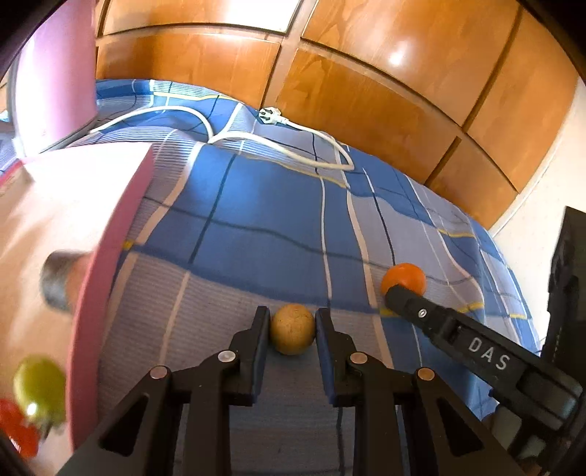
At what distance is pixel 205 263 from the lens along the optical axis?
0.441ft

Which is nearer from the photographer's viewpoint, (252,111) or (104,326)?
(104,326)

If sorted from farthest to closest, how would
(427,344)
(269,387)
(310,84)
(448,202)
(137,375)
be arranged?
(448,202) > (310,84) > (427,344) > (269,387) > (137,375)

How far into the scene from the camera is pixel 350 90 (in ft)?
0.97

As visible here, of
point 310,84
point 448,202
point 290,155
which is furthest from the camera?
point 448,202

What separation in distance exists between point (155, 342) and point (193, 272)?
49mm

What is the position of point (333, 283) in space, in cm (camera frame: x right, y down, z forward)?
(3.1, 2.1, 16.3)

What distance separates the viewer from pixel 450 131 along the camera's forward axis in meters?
0.33

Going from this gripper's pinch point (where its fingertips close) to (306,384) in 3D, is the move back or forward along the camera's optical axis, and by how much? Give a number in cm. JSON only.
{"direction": "back", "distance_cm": 2.3}

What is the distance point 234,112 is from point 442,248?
0.36 meters

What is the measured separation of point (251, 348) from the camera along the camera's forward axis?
8.3cm

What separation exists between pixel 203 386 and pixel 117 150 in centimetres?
17.6

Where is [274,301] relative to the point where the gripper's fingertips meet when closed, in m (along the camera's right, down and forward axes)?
(-0.010, -0.006, 0.005)

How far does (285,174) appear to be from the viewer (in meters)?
0.22

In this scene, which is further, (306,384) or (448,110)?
(448,110)

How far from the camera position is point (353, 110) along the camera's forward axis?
32.5cm

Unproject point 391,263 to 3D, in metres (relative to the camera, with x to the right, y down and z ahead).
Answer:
(0.097, 0.008, 0.201)

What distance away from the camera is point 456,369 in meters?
0.14

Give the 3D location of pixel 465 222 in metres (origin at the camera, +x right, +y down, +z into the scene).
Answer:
(0.362, -0.067, 0.361)

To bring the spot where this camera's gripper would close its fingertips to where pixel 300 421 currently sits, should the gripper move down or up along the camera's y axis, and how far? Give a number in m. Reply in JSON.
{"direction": "down", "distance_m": 0.050}

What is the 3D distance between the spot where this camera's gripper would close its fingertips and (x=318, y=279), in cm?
3.9

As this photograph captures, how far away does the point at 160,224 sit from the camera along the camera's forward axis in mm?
138

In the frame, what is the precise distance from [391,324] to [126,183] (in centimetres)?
20.6

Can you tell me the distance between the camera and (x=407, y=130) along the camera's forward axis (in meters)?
0.34

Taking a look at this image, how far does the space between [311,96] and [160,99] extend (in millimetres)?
256

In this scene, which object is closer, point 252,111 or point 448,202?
point 252,111
